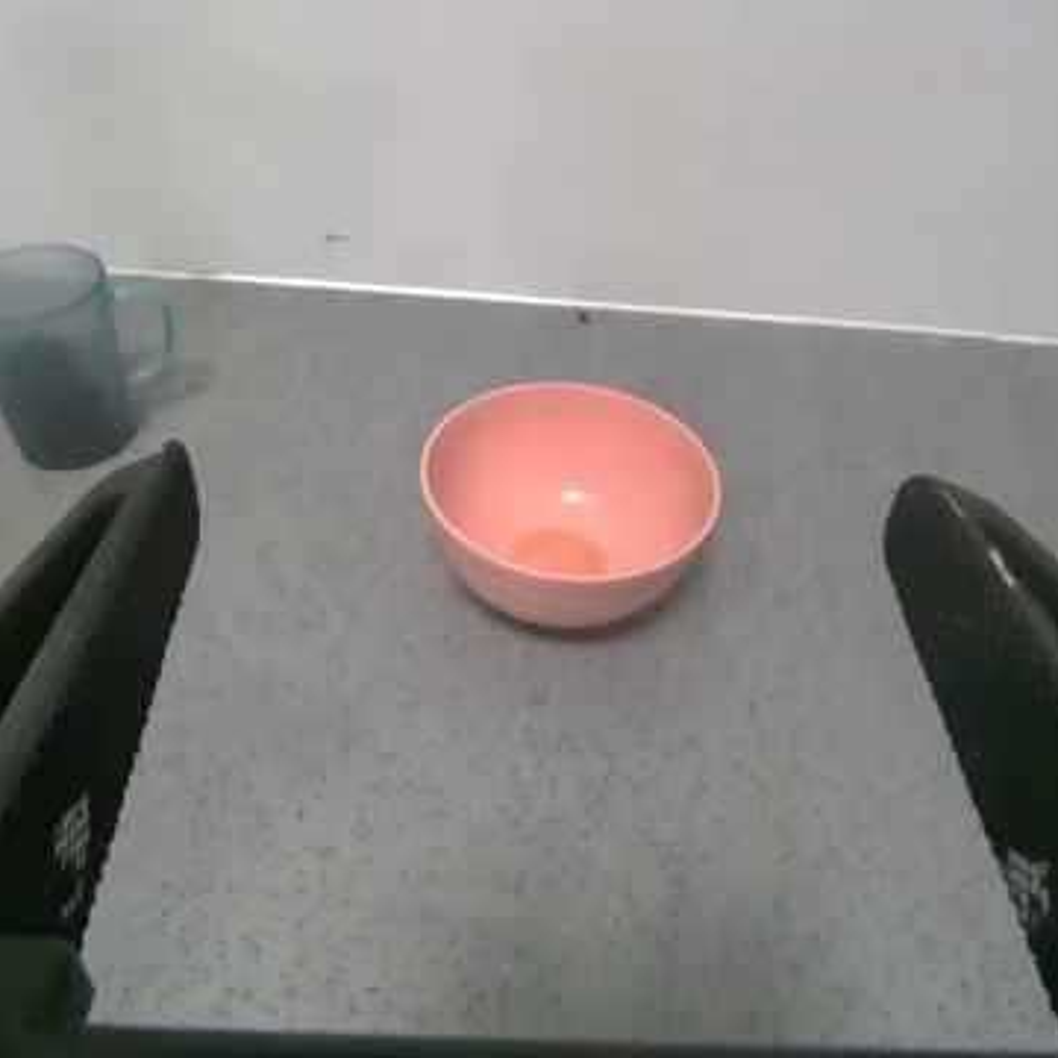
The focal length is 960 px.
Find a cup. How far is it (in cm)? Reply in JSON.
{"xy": [33, 298], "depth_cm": 55.2}
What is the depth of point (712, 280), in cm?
70.8
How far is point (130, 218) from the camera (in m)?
0.72
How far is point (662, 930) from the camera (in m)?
0.38
